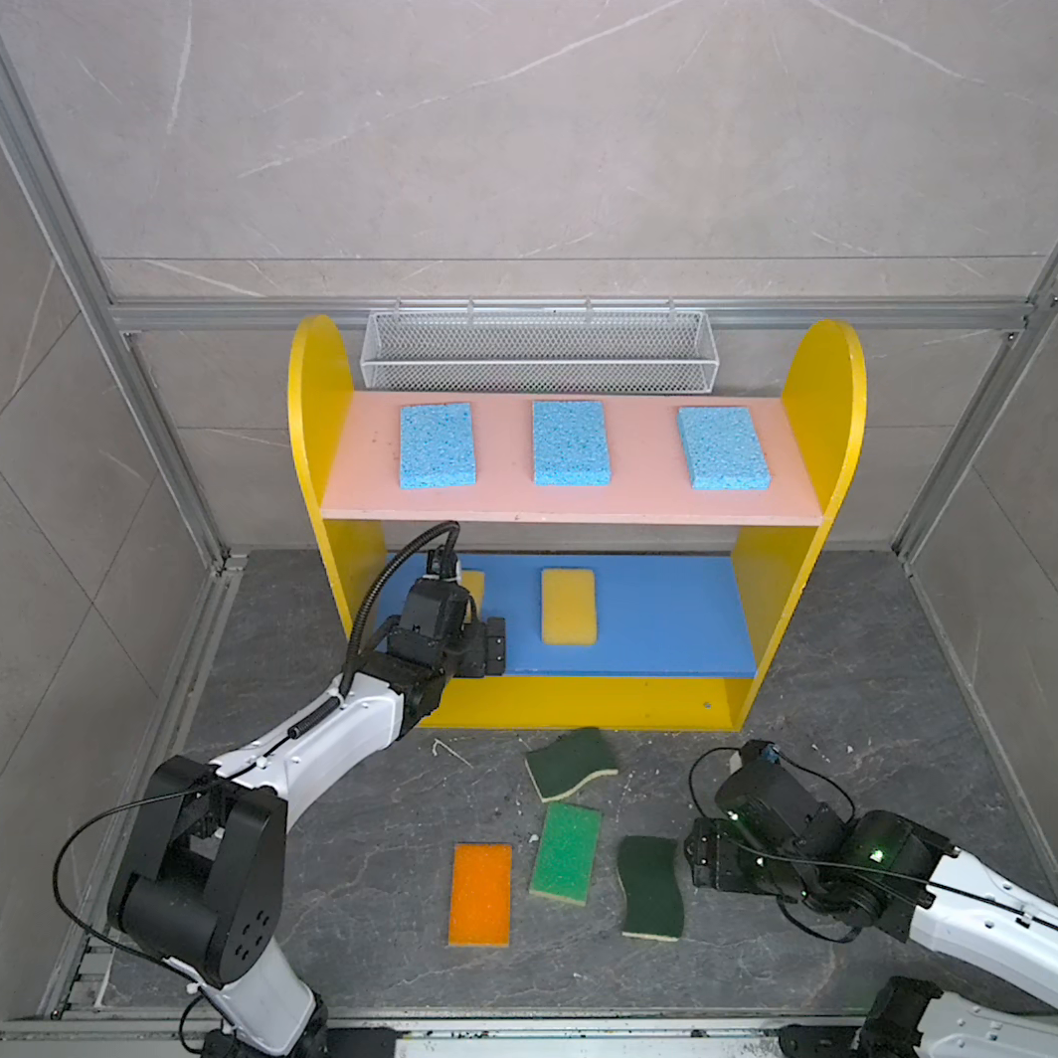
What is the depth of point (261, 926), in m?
0.486
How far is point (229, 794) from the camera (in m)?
0.490
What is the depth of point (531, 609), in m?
0.946
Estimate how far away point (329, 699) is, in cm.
58.4
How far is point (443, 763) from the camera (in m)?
0.979
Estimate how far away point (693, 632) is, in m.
0.937
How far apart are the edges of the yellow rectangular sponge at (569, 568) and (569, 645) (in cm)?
11.2
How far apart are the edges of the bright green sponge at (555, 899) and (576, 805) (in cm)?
11.6
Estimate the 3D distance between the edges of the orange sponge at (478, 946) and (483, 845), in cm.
11.2
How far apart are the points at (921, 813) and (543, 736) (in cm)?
50.0
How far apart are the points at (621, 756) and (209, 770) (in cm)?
60.9
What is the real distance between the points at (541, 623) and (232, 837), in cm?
52.1
